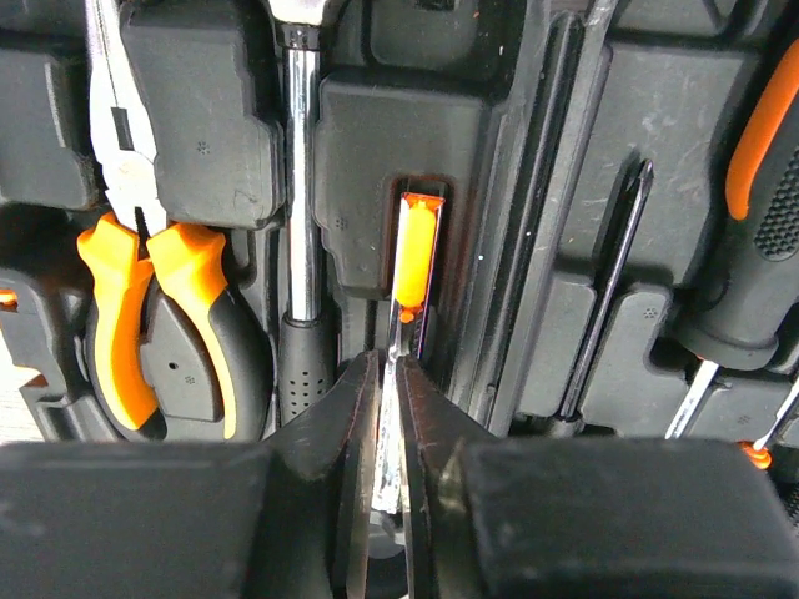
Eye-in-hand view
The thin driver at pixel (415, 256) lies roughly 0.04 m from the fingertips.
